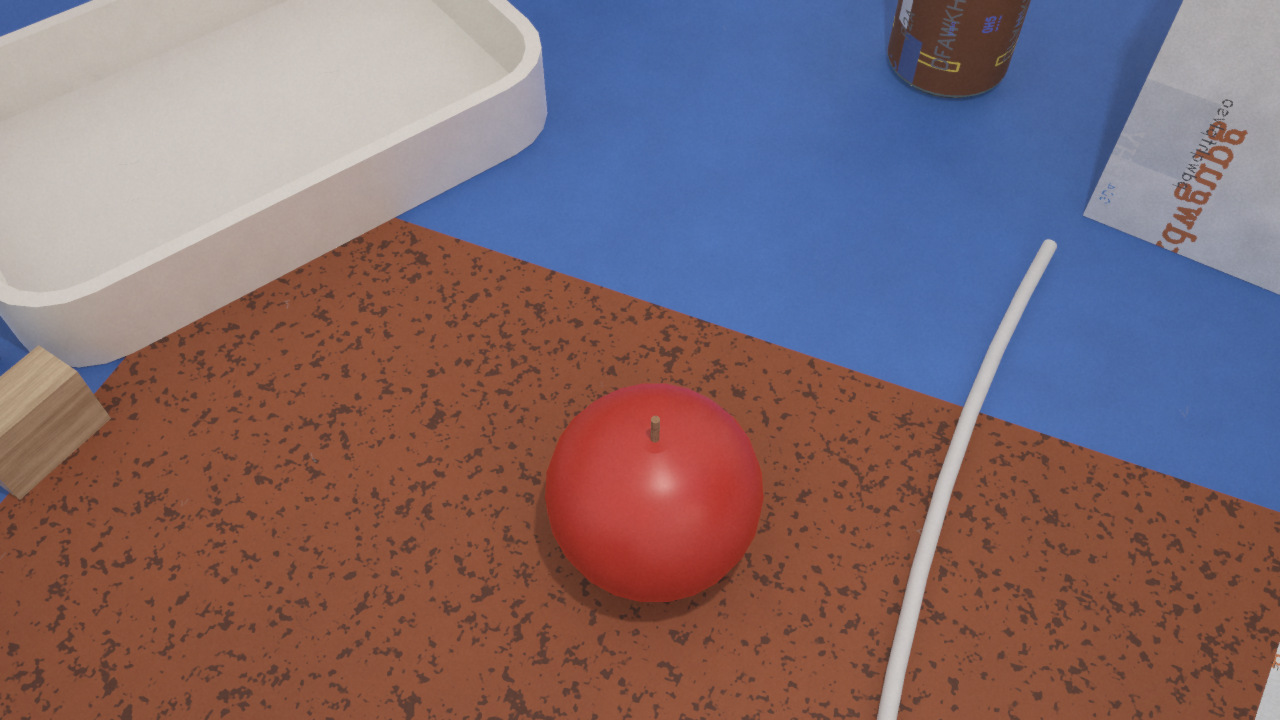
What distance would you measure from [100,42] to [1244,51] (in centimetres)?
44.5

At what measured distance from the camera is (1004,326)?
0.41 meters

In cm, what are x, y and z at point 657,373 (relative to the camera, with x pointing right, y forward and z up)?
(0.6, 40.1, -0.5)

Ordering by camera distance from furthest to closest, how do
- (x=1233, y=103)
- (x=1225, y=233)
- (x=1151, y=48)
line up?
1. (x=1151, y=48)
2. (x=1225, y=233)
3. (x=1233, y=103)

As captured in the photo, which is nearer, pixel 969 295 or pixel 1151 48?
pixel 969 295

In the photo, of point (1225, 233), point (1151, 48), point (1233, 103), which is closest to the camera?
point (1233, 103)

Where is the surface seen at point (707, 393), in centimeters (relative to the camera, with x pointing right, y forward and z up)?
(2.4, 39.6, -1.2)

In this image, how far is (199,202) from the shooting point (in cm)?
44.6

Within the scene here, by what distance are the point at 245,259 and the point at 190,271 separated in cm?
2.0

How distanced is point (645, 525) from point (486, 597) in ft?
0.24

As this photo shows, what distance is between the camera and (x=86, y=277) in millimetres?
423

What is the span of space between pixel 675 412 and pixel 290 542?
13.8 cm

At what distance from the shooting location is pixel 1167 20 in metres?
0.52

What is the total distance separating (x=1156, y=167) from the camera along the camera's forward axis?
0.41 m

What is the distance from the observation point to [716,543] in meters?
0.31

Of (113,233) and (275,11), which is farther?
(275,11)

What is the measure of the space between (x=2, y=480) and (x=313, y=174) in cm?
14.6

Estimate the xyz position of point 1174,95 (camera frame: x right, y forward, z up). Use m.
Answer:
(0.186, 0.388, 0.092)

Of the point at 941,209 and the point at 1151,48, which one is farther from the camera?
the point at 1151,48

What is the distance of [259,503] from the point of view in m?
0.37

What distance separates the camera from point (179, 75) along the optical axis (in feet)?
1.61

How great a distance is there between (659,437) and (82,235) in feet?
0.87

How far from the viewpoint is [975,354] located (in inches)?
16.01
